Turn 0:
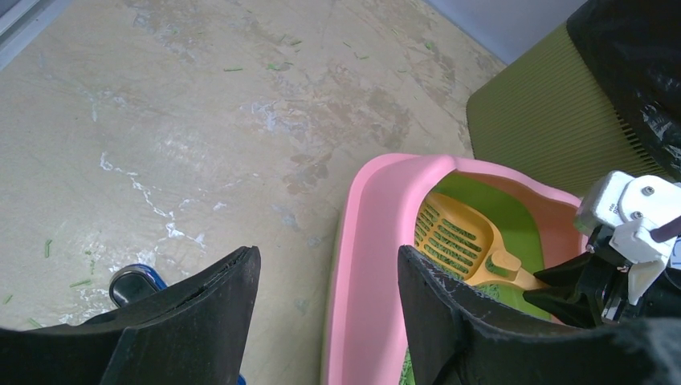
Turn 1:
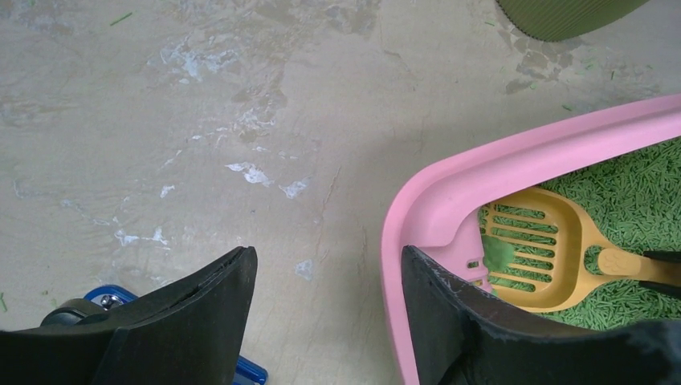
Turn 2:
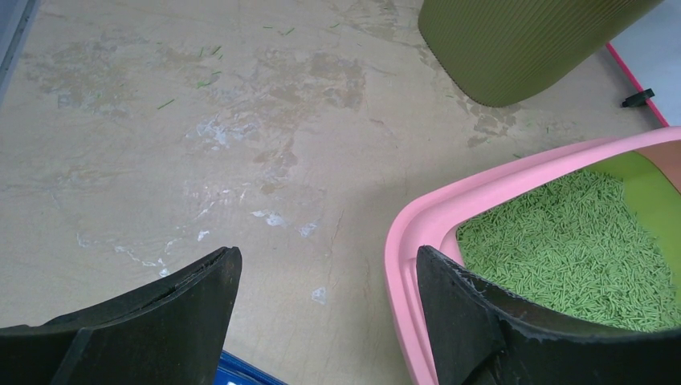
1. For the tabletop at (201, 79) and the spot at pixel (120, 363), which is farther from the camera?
The tabletop at (201, 79), it's more distant.
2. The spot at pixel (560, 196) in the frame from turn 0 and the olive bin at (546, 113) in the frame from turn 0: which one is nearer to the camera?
The spot at pixel (560, 196) in the frame from turn 0.
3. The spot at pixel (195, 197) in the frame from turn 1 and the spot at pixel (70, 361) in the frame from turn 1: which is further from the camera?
That's the spot at pixel (195, 197) in the frame from turn 1.
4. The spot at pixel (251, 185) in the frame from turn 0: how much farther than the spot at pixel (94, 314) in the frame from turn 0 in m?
My estimate is 0.085 m.
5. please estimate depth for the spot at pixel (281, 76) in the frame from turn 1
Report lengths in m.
Depth: 0.316 m.
